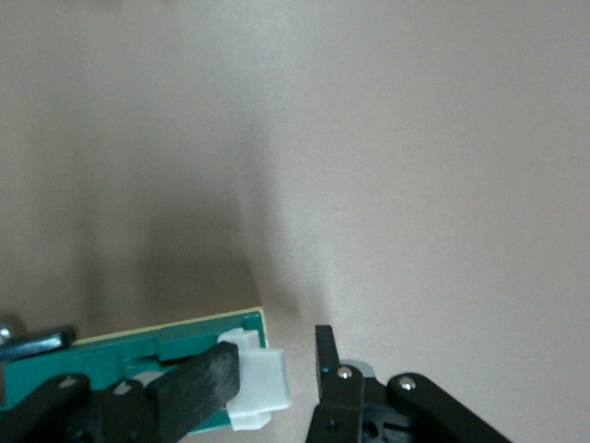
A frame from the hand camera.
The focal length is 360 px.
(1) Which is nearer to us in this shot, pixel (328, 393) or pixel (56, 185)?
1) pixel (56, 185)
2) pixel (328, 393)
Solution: 2) pixel (328, 393)
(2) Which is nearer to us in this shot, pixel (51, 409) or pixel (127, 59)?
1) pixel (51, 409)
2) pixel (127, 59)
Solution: 1) pixel (51, 409)
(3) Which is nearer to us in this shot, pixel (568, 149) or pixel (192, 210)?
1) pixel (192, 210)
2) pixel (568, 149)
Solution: 1) pixel (192, 210)
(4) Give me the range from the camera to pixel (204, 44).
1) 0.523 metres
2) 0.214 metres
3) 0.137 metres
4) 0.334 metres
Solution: 2) 0.214 metres
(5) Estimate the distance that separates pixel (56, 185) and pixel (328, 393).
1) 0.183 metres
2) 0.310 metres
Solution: 1) 0.183 metres
